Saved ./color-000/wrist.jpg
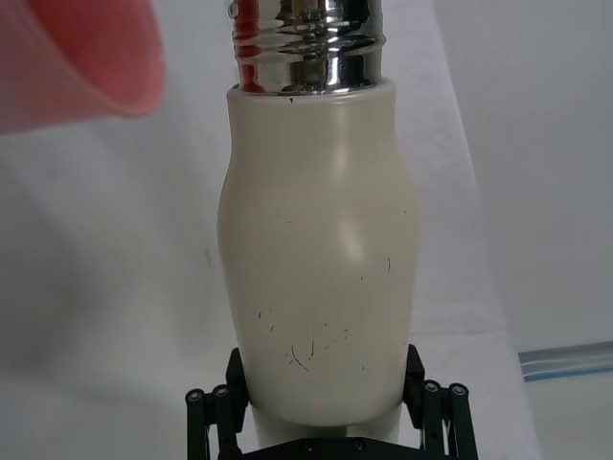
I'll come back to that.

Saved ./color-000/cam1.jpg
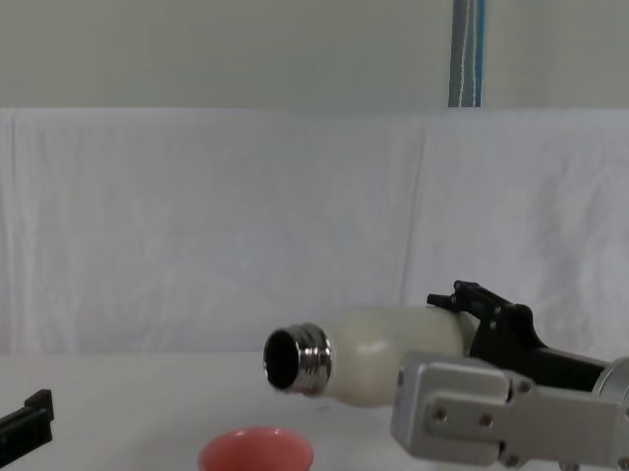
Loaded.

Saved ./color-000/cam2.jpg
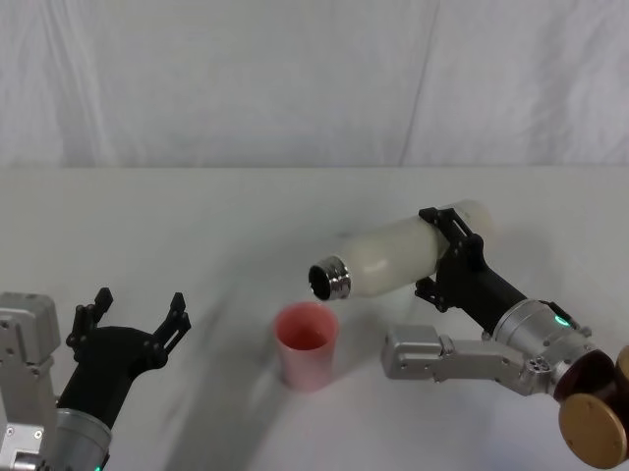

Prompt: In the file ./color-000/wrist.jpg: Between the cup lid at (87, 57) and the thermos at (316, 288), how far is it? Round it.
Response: 4 inches

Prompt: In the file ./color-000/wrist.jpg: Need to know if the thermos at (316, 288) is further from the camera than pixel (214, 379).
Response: no

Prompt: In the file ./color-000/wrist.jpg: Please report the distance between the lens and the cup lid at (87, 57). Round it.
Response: 5 inches

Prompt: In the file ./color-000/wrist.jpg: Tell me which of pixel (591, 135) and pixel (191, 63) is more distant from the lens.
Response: pixel (591, 135)

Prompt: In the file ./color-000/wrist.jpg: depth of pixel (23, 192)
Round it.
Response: 6 inches

